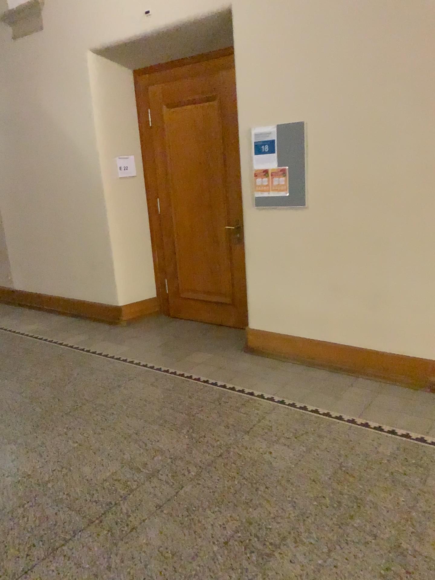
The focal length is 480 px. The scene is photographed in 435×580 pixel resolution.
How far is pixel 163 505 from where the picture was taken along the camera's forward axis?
2312mm

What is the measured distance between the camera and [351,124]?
3172 millimetres

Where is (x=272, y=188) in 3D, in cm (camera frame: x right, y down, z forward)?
(42, -72, 362)

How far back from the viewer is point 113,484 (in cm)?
248

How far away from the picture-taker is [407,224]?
3113 mm

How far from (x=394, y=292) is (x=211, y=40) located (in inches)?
103

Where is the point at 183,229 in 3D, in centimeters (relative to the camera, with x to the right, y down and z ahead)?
(-34, -56, 491)

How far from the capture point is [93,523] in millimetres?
2225

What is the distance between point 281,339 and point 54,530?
2.23 meters

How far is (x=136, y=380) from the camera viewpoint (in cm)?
371

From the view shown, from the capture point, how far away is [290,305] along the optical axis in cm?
380

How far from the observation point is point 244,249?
392 centimetres

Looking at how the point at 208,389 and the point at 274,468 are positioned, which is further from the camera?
the point at 208,389

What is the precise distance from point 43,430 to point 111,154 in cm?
283

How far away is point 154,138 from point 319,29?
213 centimetres

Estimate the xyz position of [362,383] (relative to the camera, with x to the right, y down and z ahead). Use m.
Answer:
(1.03, 0.70, 3.39)

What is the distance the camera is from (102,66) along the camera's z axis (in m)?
4.62

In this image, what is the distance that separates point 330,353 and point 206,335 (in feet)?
4.52

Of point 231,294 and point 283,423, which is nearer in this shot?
point 283,423

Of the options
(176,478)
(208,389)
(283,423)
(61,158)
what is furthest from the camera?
(61,158)

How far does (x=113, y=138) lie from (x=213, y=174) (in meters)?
1.10

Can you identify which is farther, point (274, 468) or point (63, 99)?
point (63, 99)

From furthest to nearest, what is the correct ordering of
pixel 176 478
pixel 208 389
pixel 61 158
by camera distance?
pixel 61 158 → pixel 208 389 → pixel 176 478
